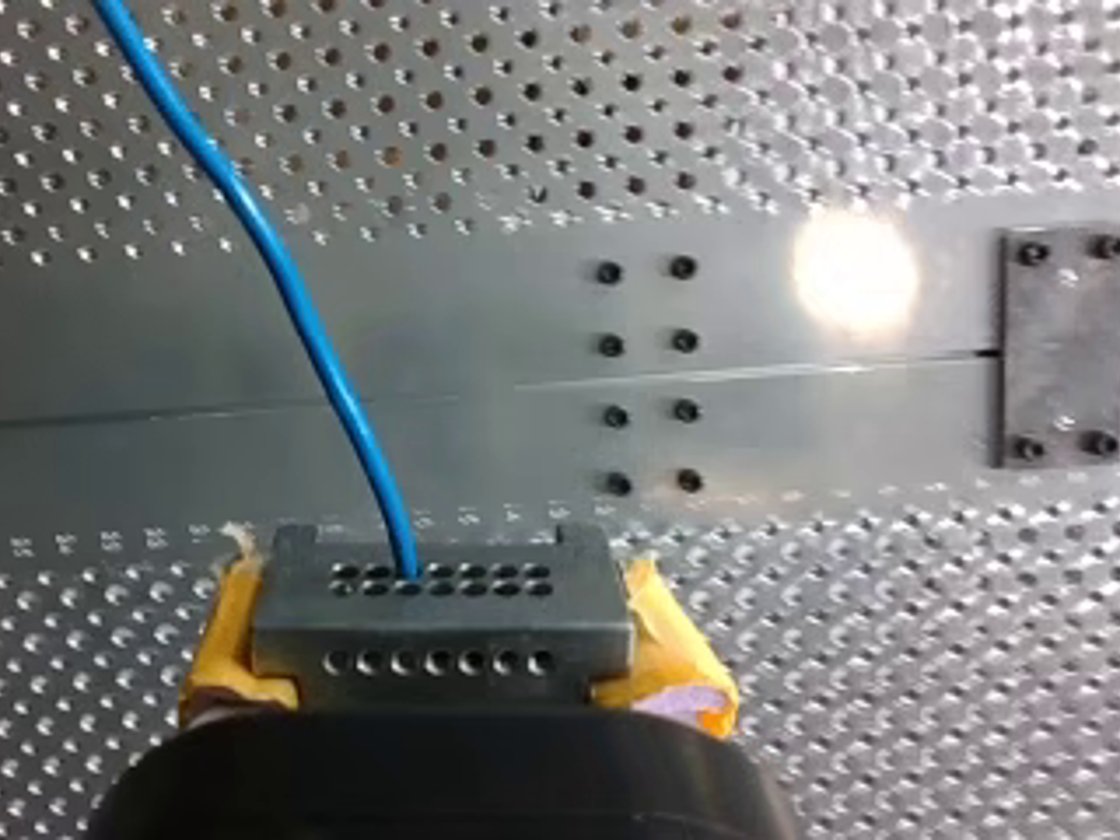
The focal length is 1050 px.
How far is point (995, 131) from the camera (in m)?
0.424
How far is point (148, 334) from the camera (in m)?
0.452
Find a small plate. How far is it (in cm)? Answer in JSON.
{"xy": [1065, 344], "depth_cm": 43.5}
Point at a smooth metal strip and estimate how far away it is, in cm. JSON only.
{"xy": [29, 372], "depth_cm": 45.7}
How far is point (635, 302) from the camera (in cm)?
44.2
